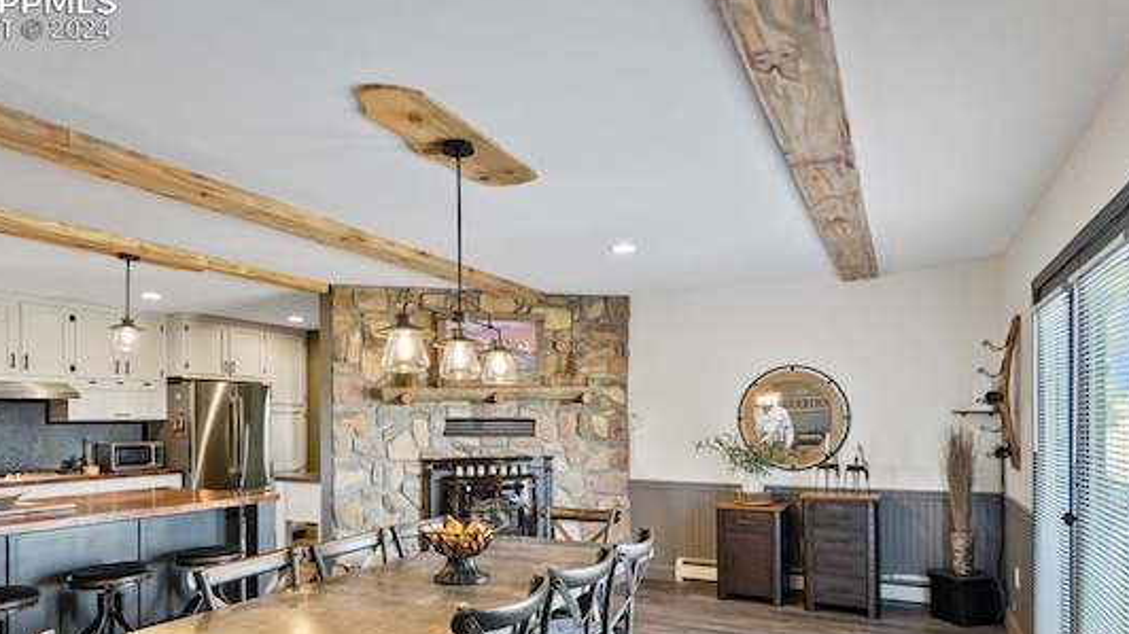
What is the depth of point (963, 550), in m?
4.75
